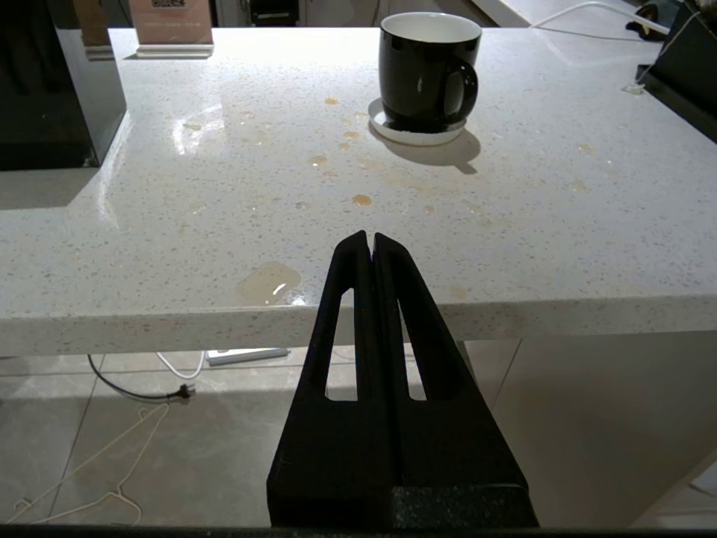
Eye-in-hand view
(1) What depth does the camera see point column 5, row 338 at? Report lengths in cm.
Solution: about 30.1 cm
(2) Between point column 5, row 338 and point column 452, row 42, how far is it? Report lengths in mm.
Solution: about 410 mm
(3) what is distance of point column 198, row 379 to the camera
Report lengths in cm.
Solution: about 125.9 cm
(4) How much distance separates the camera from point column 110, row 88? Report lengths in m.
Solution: about 0.443 m
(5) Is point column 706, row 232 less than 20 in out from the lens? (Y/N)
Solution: Y
